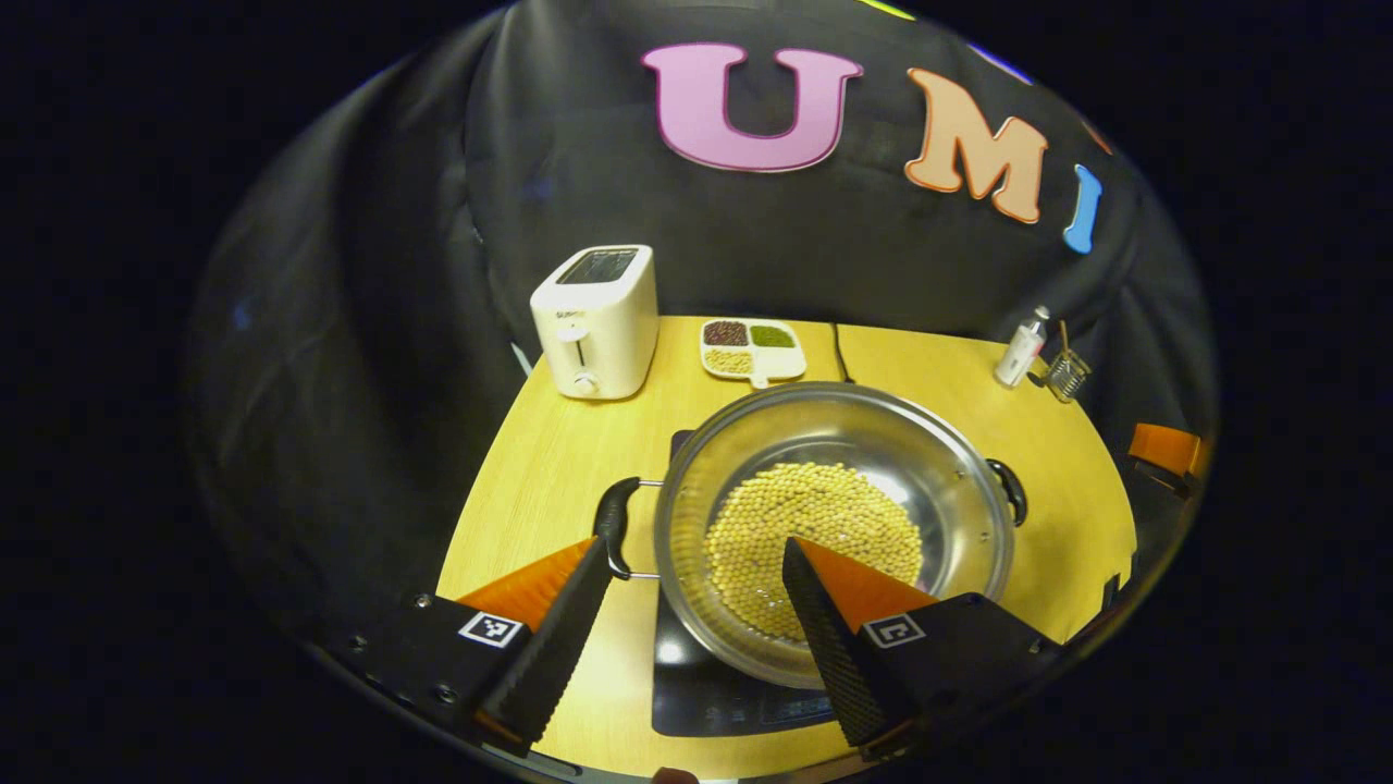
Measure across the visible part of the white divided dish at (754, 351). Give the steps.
True size ≈ 15.7 cm
Edge pixels: (701, 353), (803, 353)
Apparent size = 803 − 701 = 102 px
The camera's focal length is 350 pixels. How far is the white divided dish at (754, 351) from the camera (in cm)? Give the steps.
Depth = focal length × true size / apparent size = 350 × 15.7 / 102 = 53.9 cm
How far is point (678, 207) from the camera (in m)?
0.465
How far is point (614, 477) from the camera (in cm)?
35.5
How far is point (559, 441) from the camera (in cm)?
39.0
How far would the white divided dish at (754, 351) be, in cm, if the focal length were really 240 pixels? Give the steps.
Depth = focal length × true size / apparent size = 240 × 15.7 / 102 = 36.9 cm
